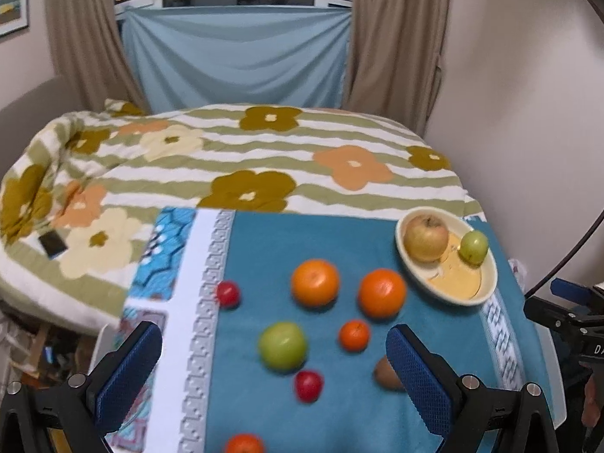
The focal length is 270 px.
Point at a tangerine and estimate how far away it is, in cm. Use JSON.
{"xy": [316, 277], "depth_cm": 30.6}
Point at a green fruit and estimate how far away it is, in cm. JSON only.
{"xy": [282, 345], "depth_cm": 25.1}
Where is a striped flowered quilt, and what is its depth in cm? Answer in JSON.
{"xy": [95, 178], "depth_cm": 82.3}
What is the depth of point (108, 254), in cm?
59.4
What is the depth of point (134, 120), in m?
1.090
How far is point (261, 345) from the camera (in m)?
0.259
